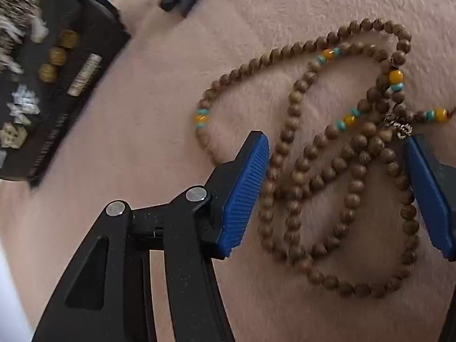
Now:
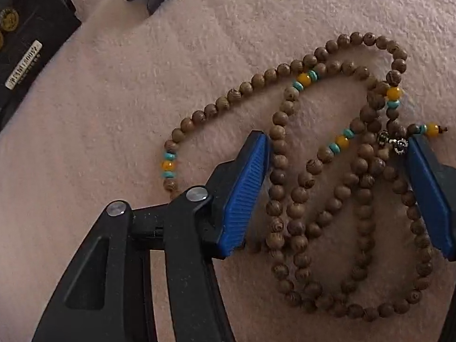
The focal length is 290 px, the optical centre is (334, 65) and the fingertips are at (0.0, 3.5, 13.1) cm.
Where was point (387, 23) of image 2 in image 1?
out of view
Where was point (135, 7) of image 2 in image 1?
[172, 15]
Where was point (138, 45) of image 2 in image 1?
[176, 41]
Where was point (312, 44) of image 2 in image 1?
[307, 11]
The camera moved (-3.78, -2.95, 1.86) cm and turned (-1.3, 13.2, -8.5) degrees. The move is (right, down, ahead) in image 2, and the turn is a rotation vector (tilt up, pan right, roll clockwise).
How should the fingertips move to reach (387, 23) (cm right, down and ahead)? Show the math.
Same point in image 1: out of view, so can't triangulate
Estimated depth ≈ 14.6 cm
Right of the camera = (x - centre x) * depth / focal length = (387 - 334) * 14.6 / 290 = 2.7 cm
Down from the camera = (y - centre y) * depth / focal length = (23 - 65) * 14.6 / 290 = -2.1 cm
From the fingertips = (right, down, depth) - fingertips = (2.7, -2.1, 14.6) - (0.0, 3.5, 13.1) = (2.7, -5.6, 1.5) cm
Would the fingertips close on that exact spot? no
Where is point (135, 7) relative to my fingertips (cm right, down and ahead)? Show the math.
Same point in image 1: (172, 15)
Lens distortion: too large to triangulate
Estimated depth ≈ 15.1 cm
Right of the camera ≈ -12.8 cm
Down from the camera ≈ -3.7 cm
From the fingertips = (right, down, depth) - fingertips = (-12.8, -3.7, 15.1) - (0.0, 3.5, 13.1) = (-12.8, -7.2, 2.0) cm
Would the fingertips close on that exact spot? no
